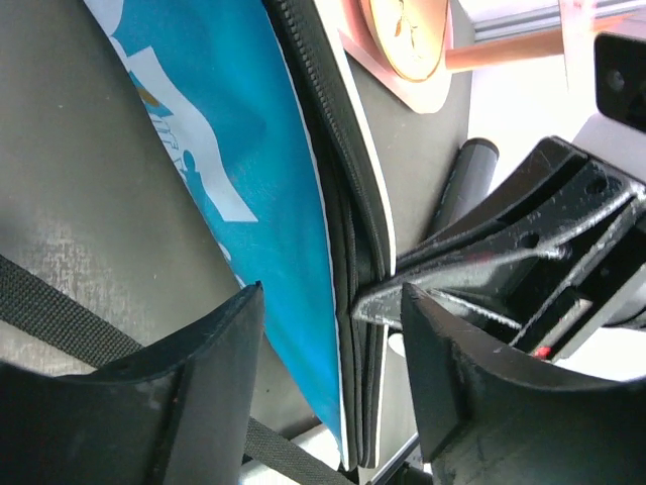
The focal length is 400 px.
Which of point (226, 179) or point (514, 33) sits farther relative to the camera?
point (514, 33)

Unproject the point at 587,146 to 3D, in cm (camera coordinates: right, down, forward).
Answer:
(12.3, -4.6, 18.4)

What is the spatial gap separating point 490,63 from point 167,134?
18.11 inches

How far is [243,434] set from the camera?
0.392ft

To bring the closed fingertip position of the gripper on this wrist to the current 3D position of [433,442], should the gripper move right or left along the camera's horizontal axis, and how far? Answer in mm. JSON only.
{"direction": "right", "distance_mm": 26}

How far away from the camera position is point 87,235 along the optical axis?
19.5 centimetres

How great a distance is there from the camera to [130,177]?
0.21 metres

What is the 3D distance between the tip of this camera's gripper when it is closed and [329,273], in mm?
18

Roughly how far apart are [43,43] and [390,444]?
568mm

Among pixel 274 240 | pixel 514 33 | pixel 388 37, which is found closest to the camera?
pixel 274 240

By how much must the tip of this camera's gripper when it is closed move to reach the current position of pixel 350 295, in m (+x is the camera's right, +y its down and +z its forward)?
(0.009, 0.004, 0.024)

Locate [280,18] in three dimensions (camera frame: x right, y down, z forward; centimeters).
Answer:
(-1.3, -6.3, 10.9)

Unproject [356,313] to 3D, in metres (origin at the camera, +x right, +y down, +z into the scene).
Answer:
(0.013, 0.031, 0.175)

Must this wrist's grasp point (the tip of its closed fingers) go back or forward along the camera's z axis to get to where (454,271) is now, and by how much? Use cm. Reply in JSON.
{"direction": "forward", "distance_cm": 2.2}

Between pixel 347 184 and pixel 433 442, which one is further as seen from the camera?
pixel 347 184

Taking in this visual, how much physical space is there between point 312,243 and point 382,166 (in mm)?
314

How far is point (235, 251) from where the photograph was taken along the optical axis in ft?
0.68

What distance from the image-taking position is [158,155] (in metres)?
0.22

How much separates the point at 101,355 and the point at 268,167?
13.7 cm

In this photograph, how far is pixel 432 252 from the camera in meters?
0.18

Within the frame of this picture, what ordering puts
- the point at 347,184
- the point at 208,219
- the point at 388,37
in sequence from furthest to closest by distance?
the point at 388,37 > the point at 208,219 > the point at 347,184

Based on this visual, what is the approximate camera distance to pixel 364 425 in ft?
0.73

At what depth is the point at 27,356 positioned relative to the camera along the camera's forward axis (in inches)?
6.99

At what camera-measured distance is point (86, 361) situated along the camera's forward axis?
0.646ft

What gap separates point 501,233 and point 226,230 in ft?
0.43

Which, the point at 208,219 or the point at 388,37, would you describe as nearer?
the point at 208,219

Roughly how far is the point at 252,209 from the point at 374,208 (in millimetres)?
63
